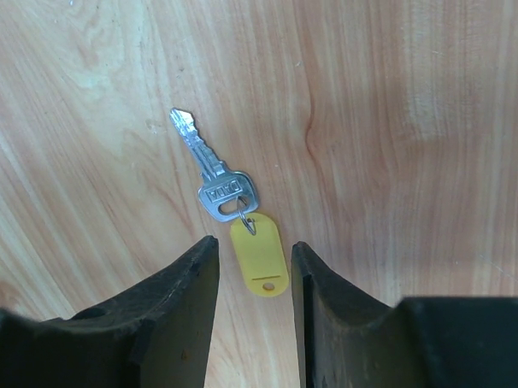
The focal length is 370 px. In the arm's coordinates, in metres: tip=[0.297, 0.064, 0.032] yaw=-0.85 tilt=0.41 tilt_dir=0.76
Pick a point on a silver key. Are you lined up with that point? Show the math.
Silver key: pixel (227, 185)
Where the gripper would land: (256, 222)
Offset right in the picture ~ -0.012 m
Offset up in the picture ~ 0.018 m
Picture right, in the arm's axes = (cos(yaw), sin(yaw)) = (cos(-0.85), sin(-0.85)) = (0.660, -0.751)
Picture up, in the arm's axes = (-sin(yaw), cos(yaw)) = (0.751, 0.660)
Move = offset right * picture right + offset up * picture up = -0.012 * (0.660, -0.751) + 0.018 * (0.751, 0.660) = (0.006, 0.021) m
Goal = tip + move = (0.297, 0.064) + (0.006, 0.021) = (0.303, 0.085) m
Length of the move = sqrt(0.006**2 + 0.021**2) = 0.022 m
Lined up (within 0.02 m)? 0.022 >= 0.02, so no
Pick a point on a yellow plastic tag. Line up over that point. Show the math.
Yellow plastic tag: pixel (257, 248)
Where the gripper would land: (256, 222)
Offset right in the picture ~ 0.001 m
Offset up in the picture ~ -0.014 m
Picture right, in the arm's axes = (cos(yaw), sin(yaw)) = (cos(-0.85), sin(-0.85)) = (0.660, -0.751)
Picture up, in the arm's axes = (-sin(yaw), cos(yaw)) = (0.751, 0.660)
Move = offset right * picture right + offset up * picture up = 0.001 * (0.660, -0.751) + (-0.014) * (0.751, 0.660) = (-0.010, -0.010) m
Goal = tip + move = (0.297, 0.064) + (-0.010, -0.010) = (0.287, 0.054) m
Length of the move = sqrt((-0.010)**2 + (-0.010)**2) = 0.014 m
Lined up to begin with (within 0.02 m)? 0.014 < 0.02, so yes
